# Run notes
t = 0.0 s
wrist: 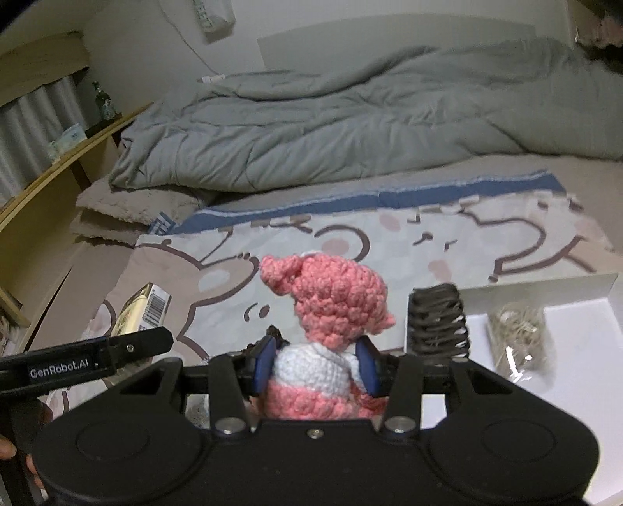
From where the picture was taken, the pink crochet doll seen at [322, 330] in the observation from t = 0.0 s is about thirteen centimetres away.
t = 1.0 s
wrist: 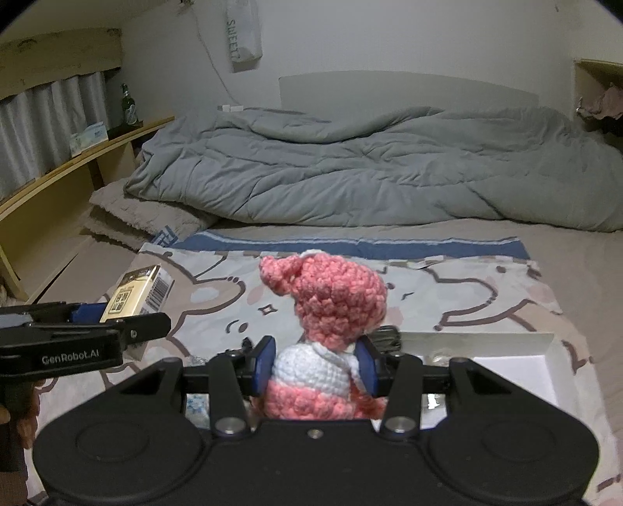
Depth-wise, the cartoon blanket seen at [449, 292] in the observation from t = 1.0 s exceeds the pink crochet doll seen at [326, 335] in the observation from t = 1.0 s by thirty-seven centimetres.
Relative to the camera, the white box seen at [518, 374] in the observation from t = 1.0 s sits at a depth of thirty-three centimetres.
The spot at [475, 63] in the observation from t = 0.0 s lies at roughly sixty-five centimetres from the camera.
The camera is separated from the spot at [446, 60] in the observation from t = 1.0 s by eighty-seven centimetres.
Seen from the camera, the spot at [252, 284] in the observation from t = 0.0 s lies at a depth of forty-six centimetres.
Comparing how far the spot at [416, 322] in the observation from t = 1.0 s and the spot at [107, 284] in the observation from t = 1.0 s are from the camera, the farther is the spot at [107, 284] in the observation from t = 1.0 s.
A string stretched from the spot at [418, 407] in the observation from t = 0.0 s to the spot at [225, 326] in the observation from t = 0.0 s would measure thirty-eight centimetres.
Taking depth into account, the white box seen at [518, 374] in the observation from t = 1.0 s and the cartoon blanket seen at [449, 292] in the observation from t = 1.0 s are twenty-one centimetres apart.
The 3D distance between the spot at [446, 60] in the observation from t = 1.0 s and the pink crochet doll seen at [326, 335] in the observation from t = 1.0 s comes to one hundred twenty-eight centimetres.
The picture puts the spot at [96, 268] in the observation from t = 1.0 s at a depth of sixty-eight centimetres.
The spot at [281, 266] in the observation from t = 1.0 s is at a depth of thirteen centimetres.
